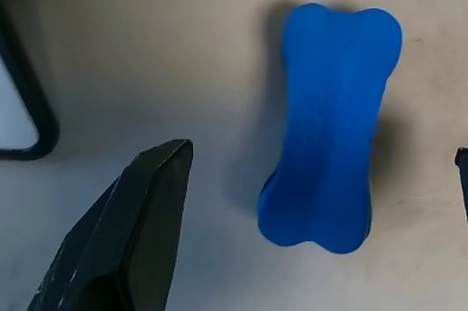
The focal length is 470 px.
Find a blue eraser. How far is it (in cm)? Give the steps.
Pixel: (331, 129)
Edges: (312, 240), (346, 12)
Size in the image = √((346 − 312)² + (240 − 12)²) = 231 px
True size ≈ 6.1 cm
Depth = focal length × true size / size in the image = 470 × 6.1 / 231 = 12.4 cm
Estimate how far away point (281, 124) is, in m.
0.138
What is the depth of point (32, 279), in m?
0.147
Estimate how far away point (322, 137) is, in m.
0.123
